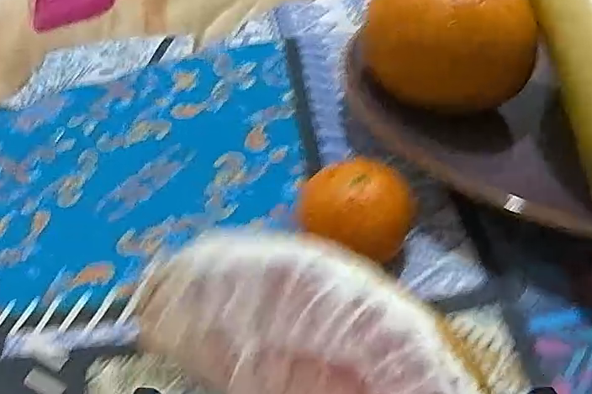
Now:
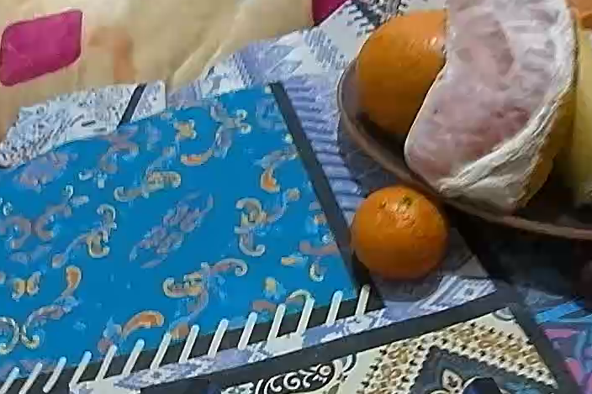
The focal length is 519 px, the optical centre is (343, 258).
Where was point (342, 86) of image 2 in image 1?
[352, 43]
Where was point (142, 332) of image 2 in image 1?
[88, 287]
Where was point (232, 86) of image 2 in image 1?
[253, 41]
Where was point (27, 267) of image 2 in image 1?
[0, 209]
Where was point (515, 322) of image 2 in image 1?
[500, 325]
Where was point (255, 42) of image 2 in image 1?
[291, 1]
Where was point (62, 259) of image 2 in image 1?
[34, 203]
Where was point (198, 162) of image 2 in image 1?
[189, 115]
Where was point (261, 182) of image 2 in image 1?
[247, 140]
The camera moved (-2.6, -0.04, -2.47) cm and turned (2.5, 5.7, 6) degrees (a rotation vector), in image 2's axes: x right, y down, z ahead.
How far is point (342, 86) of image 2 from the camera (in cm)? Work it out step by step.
Match in image 1: (352, 43)
Lens distortion: too large to triangulate
Estimated depth ≈ 23.4 cm
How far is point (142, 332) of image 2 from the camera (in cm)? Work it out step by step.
Match in image 1: (88, 287)
Lens distortion: too large to triangulate
Estimated depth ≈ 16.8 cm
